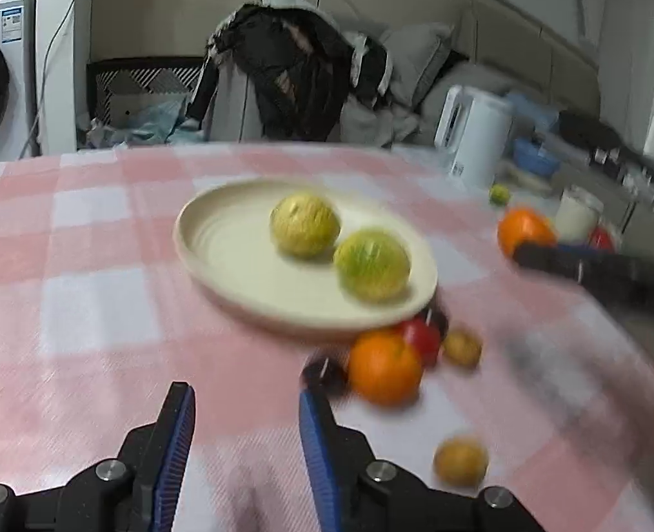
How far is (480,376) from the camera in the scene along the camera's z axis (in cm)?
25.0

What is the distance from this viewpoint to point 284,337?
0.241 meters

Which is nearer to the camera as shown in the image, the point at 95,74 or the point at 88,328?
the point at 88,328

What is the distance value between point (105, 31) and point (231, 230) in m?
1.739

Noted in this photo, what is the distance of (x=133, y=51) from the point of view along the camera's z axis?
1.496 meters

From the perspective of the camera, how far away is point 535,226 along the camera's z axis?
0.667 ft

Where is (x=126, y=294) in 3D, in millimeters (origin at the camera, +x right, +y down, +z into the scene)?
(-132, 18, 239)

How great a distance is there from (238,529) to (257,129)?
1.117 meters

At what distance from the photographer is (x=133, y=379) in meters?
0.186

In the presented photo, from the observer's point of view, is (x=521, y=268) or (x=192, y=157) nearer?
(x=521, y=268)

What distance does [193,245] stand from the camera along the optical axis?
0.927ft

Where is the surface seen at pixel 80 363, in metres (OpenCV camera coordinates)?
(-0.135, 0.053, 0.184)

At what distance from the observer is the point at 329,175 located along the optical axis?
1.587ft

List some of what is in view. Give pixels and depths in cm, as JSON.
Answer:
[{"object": "worktop", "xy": [0, 288], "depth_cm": 21.0}]

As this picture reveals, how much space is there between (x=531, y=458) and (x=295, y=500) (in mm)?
149

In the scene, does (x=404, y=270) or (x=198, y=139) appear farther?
(x=198, y=139)

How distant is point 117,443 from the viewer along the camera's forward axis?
0.502 ft

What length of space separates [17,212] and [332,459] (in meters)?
0.372
